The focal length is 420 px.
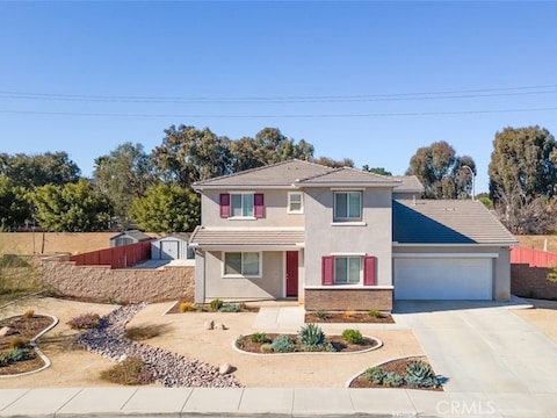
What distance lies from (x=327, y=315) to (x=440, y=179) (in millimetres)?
48013

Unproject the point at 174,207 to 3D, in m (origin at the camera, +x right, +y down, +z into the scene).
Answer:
(-9.39, -0.16, 39.33)

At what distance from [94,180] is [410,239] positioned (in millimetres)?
66044

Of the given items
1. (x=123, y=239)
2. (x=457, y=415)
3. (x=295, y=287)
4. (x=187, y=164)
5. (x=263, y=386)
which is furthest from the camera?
(x=187, y=164)

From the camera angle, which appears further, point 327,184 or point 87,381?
point 327,184

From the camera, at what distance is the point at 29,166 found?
62026 mm

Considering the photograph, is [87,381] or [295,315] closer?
[87,381]

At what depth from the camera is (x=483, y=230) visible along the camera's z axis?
19358mm

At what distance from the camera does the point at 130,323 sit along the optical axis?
54.9 ft

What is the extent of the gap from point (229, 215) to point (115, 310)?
6.46 m

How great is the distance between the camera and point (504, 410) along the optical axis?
348 inches

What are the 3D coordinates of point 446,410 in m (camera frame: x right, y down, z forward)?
(3.64, 4.37, 8.87)

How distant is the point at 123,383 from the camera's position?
10.7 meters

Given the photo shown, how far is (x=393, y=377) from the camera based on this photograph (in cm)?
1020

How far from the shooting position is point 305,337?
1311 centimetres

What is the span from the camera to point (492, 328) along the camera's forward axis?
1482 cm

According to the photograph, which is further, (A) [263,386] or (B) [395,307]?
(B) [395,307]

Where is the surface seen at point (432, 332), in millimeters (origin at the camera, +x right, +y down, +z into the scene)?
(5405, 4344, 14394)

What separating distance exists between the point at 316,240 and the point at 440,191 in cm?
4662

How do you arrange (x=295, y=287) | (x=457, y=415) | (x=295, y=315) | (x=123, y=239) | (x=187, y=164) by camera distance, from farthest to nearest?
(x=187, y=164) > (x=123, y=239) > (x=295, y=287) > (x=295, y=315) > (x=457, y=415)

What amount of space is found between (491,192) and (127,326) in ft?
145

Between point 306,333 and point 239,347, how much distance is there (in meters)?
2.13

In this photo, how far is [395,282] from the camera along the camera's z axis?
1919 centimetres
